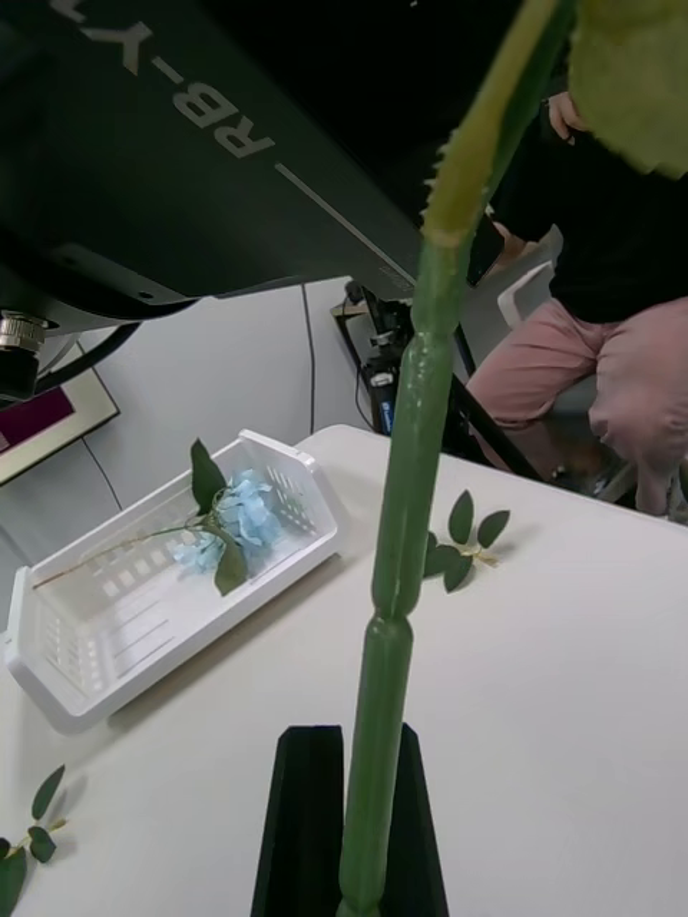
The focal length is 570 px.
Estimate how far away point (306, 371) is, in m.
2.714
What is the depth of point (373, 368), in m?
1.126
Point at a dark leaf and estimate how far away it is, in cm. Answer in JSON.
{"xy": [493, 526], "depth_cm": 54.5}
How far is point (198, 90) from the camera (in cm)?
7.3
